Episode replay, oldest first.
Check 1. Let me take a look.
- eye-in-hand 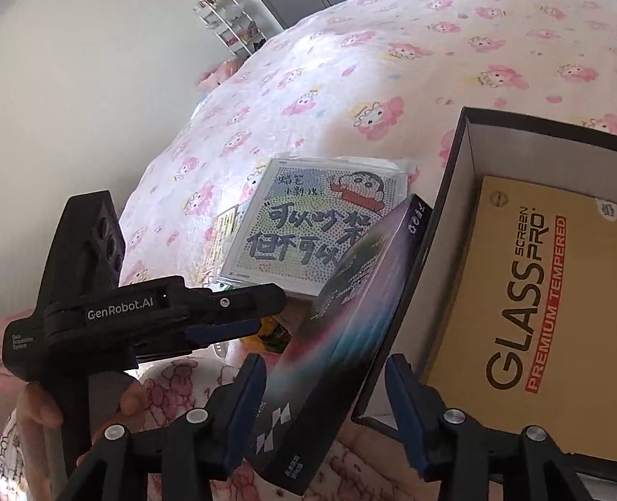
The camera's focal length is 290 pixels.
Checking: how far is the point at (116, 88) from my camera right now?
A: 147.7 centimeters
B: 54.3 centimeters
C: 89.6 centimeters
A

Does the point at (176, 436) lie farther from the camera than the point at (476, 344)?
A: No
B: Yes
A

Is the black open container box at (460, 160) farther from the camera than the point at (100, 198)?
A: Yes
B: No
A

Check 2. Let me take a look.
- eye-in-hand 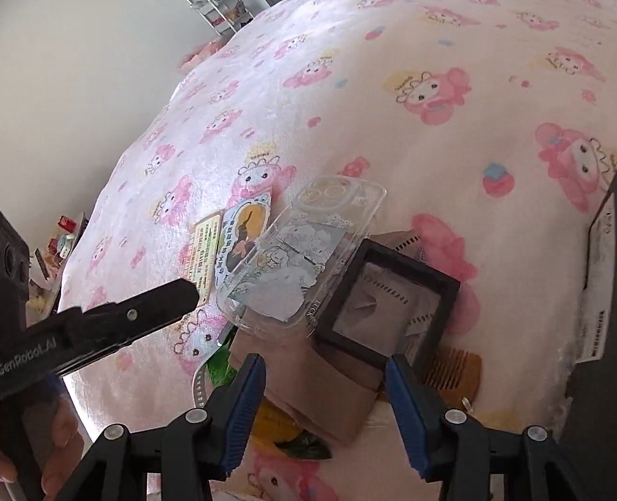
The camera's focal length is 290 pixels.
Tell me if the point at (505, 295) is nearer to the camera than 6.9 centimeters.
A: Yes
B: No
B

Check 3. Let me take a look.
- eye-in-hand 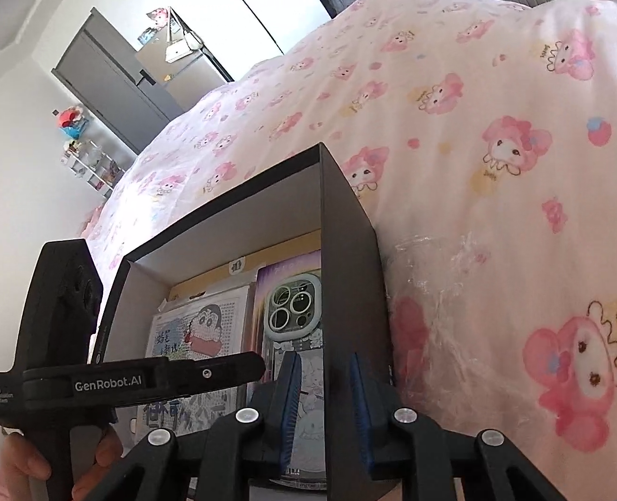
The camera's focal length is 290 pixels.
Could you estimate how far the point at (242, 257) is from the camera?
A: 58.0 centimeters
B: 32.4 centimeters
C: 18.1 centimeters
B

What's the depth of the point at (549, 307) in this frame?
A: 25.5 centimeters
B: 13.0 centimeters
B

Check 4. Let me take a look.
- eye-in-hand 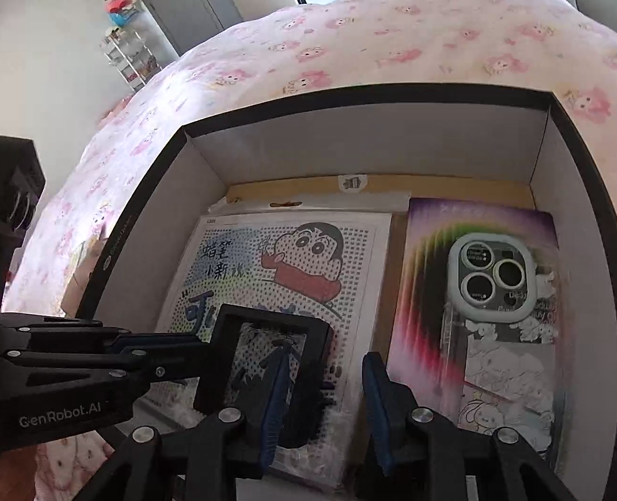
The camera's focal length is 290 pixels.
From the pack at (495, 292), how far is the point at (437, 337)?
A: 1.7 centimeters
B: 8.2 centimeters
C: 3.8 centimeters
C

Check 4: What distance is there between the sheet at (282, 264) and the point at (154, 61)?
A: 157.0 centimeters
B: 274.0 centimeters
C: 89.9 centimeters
B

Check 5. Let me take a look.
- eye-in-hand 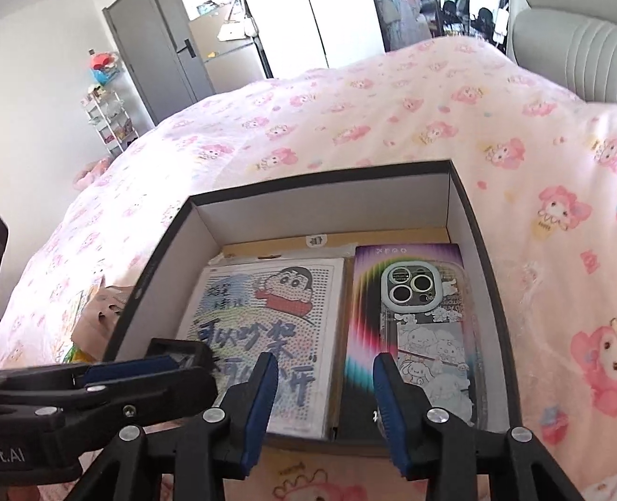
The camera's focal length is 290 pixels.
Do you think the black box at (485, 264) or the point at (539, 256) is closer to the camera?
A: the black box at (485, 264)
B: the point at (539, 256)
A

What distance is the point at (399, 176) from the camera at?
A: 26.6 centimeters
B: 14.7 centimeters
A

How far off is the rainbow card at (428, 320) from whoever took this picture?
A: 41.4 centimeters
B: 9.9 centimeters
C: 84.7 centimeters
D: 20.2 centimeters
D

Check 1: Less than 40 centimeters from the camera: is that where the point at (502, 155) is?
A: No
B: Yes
B

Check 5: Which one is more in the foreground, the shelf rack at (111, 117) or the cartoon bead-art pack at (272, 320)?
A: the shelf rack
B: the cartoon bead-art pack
B

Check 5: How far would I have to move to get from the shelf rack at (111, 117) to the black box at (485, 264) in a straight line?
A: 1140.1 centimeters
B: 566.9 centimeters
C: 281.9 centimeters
C

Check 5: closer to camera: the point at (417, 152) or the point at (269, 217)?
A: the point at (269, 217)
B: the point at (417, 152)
A

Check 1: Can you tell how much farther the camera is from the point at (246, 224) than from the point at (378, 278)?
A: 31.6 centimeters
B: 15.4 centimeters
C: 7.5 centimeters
B

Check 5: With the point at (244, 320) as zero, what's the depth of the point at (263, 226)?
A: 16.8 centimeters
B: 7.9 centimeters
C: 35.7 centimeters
B

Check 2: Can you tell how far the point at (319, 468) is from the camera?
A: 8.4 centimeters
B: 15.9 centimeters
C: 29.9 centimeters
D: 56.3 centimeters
B

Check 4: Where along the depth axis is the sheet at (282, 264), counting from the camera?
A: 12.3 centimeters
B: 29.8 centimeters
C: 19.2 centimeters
C

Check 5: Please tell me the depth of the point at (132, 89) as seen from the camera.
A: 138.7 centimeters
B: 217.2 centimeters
B

